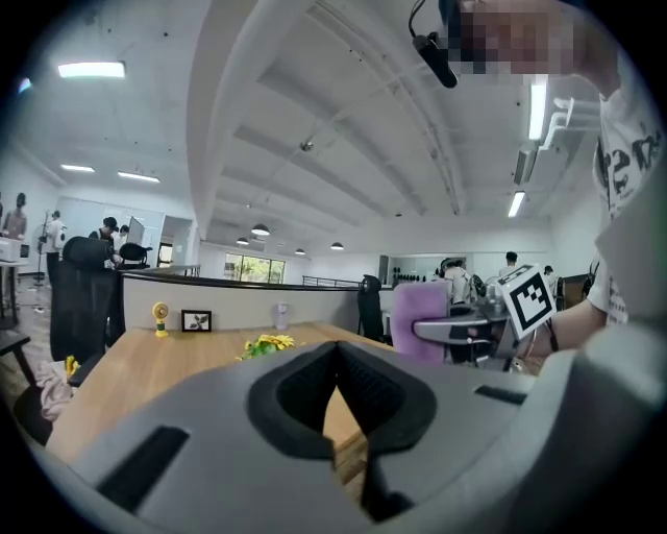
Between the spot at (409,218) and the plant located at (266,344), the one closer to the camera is the plant located at (266,344).
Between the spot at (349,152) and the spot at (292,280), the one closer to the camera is the spot at (349,152).
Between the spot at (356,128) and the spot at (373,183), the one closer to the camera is the spot at (356,128).
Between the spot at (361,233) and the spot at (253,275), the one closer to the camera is the spot at (253,275).
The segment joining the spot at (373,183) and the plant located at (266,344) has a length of 4.44 meters.
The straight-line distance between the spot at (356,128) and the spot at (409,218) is 3.83 meters.
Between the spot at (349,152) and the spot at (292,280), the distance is 4.14 meters.
